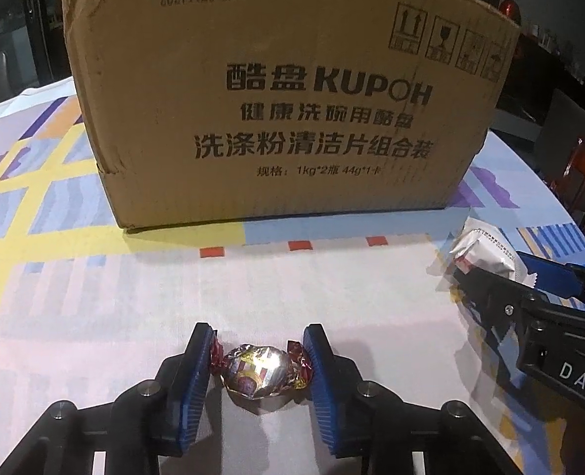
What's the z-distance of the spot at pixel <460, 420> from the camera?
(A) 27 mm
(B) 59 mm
B
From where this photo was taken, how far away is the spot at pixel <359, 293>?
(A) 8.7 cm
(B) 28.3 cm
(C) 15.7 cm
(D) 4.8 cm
C
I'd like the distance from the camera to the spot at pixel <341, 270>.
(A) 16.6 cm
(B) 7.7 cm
A
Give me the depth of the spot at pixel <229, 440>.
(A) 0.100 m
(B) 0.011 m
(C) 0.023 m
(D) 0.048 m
A
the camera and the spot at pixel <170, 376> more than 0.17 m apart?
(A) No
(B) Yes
A
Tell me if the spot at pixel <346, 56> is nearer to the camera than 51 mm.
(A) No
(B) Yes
A
